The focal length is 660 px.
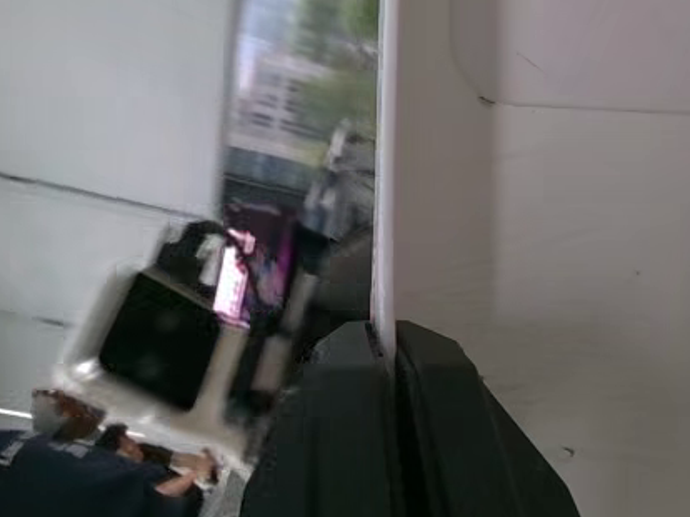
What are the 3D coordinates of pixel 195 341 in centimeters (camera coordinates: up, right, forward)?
(-2.9, -5.1, 22.4)

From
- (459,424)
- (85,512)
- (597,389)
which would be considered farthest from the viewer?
(85,512)

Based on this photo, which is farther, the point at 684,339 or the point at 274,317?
the point at 274,317

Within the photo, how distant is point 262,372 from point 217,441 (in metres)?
0.03

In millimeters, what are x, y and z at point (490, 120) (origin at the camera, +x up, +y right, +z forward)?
(25, 26, 121)

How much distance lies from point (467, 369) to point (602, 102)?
2.75 inches

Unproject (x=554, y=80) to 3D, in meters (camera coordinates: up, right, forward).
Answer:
(0.032, 0.038, 0.123)

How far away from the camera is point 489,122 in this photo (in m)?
0.12

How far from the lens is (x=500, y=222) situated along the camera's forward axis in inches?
4.69

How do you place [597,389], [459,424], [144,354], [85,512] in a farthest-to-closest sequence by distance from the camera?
[85,512] → [144,354] → [597,389] → [459,424]

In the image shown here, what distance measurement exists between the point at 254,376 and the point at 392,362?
0.14 m

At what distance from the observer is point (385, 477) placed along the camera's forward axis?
0.06 metres

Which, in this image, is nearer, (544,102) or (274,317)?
(544,102)

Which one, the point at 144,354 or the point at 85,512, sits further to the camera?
the point at 85,512

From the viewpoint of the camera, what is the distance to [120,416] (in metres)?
0.21

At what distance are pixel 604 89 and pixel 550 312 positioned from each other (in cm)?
4.3

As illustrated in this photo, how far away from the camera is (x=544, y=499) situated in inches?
2.55

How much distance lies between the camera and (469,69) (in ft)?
0.40

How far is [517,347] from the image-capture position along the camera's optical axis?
0.379 feet

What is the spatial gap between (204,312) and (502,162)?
13.8cm

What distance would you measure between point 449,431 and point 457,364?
11 mm

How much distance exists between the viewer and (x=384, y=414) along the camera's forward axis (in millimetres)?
71

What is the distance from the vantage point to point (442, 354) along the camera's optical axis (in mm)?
81
